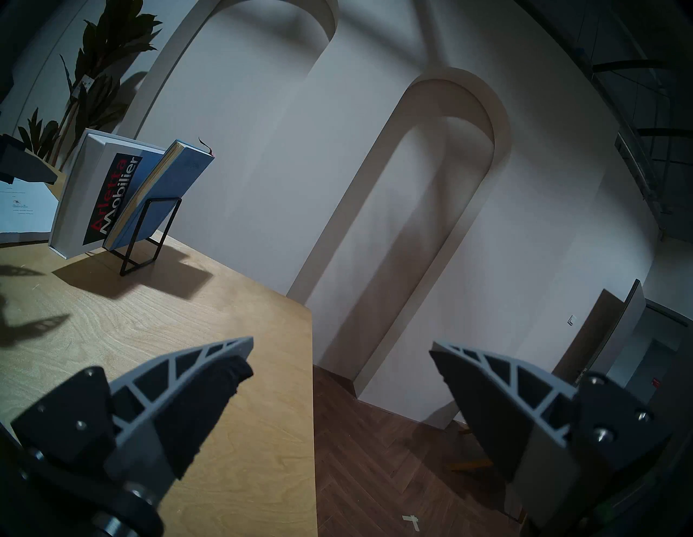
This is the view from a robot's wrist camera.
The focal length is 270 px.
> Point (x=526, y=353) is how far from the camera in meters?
2.22
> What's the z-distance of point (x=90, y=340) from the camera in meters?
0.25
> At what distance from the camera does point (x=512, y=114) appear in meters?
1.48
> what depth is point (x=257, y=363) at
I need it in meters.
0.41
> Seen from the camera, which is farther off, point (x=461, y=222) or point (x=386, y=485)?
point (x=461, y=222)
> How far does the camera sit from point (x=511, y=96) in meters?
1.45
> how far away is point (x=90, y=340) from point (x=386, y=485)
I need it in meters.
1.48
